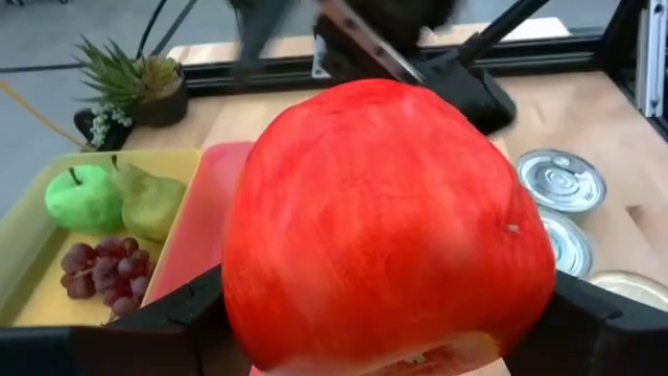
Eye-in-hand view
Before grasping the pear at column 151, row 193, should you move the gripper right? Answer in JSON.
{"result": false}

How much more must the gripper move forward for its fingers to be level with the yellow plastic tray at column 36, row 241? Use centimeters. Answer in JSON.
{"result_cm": 22.0}

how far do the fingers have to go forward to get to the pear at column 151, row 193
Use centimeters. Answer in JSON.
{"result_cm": 21.8}

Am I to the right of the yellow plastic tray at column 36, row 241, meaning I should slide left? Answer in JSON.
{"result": true}

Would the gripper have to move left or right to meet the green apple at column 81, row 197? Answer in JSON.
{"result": "left"}

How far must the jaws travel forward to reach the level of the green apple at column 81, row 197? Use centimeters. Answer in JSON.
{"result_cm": 22.2}

